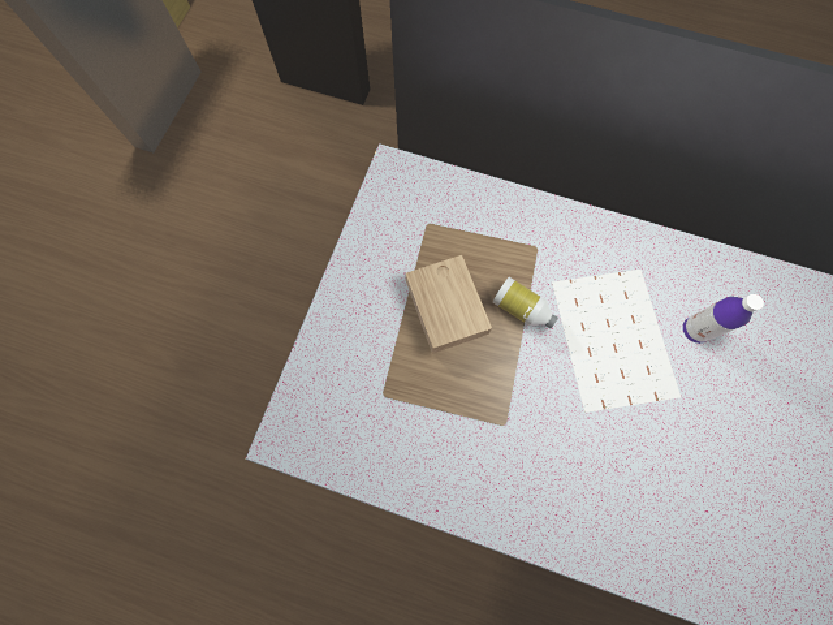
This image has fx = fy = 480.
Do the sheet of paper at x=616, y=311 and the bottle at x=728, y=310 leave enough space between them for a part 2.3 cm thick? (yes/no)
yes

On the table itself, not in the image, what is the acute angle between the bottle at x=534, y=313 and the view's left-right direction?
roughly 35°

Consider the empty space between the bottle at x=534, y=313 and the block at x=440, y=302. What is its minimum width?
roughly 2.8 cm

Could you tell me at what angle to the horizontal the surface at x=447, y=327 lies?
roughly 0°

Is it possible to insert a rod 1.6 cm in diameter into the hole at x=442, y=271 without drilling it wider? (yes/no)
yes

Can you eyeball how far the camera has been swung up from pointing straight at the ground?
roughly 17°

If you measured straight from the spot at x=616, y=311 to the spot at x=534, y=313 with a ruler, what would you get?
roughly 21.2 cm

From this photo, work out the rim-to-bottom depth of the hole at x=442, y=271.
roughly 0.6 cm

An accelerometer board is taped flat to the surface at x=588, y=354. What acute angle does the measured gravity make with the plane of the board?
roughly 90°

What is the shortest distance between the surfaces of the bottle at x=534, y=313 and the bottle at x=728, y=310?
roughly 28.6 cm

